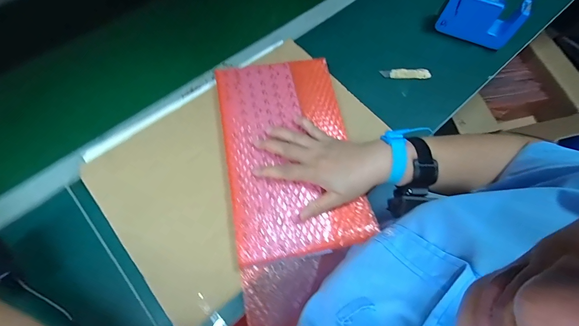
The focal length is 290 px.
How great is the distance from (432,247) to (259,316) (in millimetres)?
225

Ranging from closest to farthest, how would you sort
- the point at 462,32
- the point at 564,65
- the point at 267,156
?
the point at 267,156
the point at 462,32
the point at 564,65

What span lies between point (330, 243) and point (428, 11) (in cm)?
52.1

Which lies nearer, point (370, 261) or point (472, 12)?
point (370, 261)

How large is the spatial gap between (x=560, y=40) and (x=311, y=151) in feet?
5.39

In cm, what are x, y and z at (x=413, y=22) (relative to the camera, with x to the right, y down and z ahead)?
(24.2, -27.4, 57.3)

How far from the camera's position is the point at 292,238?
1.258 feet

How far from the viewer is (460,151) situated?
403 mm

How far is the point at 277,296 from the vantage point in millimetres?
377

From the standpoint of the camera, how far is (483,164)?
15.59 inches

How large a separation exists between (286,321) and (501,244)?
258mm

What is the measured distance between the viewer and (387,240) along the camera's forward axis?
0.31 meters

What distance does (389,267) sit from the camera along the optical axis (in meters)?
0.28

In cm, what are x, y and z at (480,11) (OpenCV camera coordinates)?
(33.9, -26.9, 51.9)

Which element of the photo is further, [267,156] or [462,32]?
[462,32]

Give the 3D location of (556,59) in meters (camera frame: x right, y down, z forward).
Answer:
(1.198, -0.465, 1.313)

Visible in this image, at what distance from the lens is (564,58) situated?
1322mm

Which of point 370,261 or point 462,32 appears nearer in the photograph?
point 370,261

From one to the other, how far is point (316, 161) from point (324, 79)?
16.8 centimetres

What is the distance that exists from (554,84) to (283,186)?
4.736 feet

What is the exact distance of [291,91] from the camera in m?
0.47

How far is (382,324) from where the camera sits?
0.760ft

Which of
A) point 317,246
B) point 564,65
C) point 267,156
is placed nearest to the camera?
point 317,246
